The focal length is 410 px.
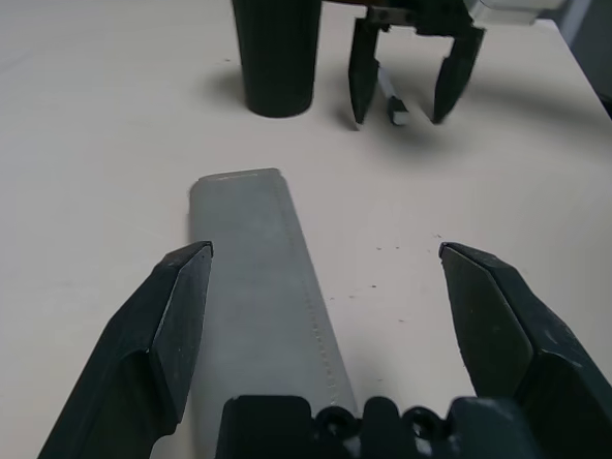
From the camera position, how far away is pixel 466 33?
285 millimetres

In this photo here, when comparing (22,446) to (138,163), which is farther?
(138,163)

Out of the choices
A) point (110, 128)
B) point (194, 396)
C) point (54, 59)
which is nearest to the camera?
point (194, 396)

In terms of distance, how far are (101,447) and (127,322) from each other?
0.024m

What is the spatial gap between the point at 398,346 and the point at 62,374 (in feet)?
0.482

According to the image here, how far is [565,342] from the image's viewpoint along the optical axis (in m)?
0.077

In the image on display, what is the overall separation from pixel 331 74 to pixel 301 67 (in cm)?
10.3

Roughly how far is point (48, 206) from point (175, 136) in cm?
10.7

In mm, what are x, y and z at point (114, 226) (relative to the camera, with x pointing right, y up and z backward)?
(-114, 2, -239)

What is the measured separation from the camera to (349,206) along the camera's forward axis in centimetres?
25.8

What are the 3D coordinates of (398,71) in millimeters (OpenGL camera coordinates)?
(96, 164, -424)

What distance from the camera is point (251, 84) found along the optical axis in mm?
330

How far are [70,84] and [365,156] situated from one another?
11.74 inches

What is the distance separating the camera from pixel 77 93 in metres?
0.372

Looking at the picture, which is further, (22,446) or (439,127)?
(439,127)

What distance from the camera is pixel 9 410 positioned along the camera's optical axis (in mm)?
158

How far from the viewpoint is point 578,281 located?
0.706 feet

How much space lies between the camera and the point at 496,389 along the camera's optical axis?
0.089 metres

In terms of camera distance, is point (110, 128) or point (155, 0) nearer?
point (110, 128)

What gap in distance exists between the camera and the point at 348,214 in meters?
0.252

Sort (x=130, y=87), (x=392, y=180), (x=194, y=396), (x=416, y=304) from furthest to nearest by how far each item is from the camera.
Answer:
(x=130, y=87), (x=392, y=180), (x=416, y=304), (x=194, y=396)

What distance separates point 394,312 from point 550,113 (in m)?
0.277

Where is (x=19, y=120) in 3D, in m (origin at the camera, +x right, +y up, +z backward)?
(-0.241, 0.092, -0.334)
